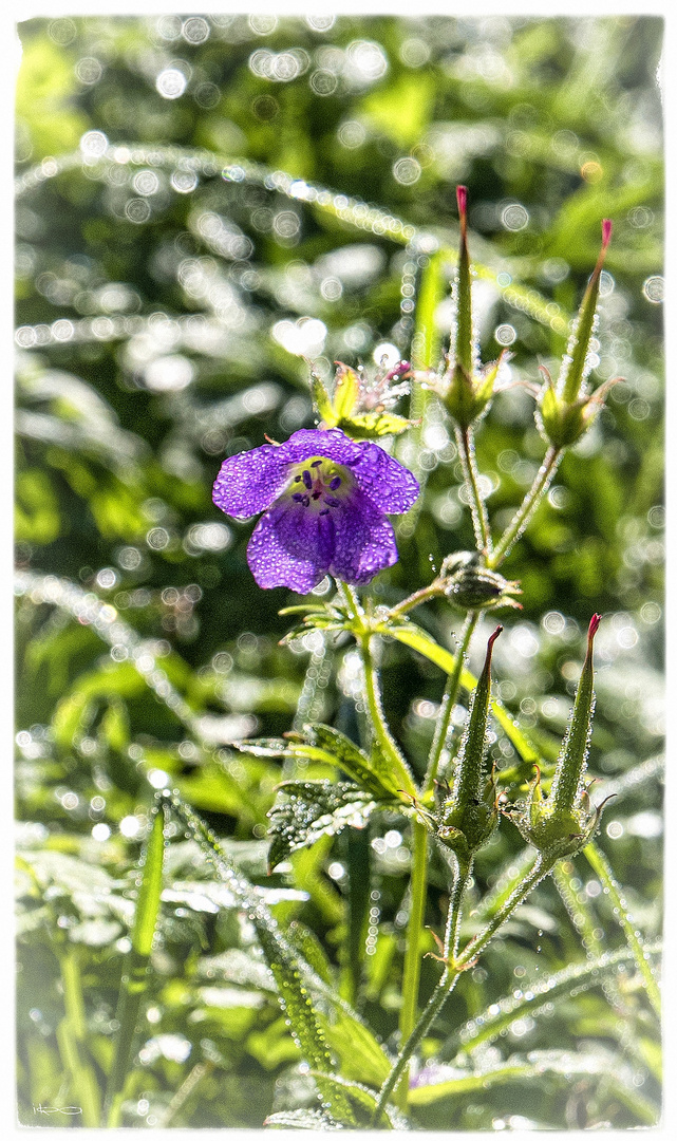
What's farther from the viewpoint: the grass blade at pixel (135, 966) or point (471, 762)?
The grass blade at pixel (135, 966) is the farther one.
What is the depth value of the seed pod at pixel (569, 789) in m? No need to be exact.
Somewhere near 0.16m.
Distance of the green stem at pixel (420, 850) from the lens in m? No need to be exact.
About 0.19m from the camera.
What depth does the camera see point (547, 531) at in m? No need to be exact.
It's 0.31m away.
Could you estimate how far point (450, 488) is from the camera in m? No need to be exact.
The camera is 0.29m from point (450, 488).
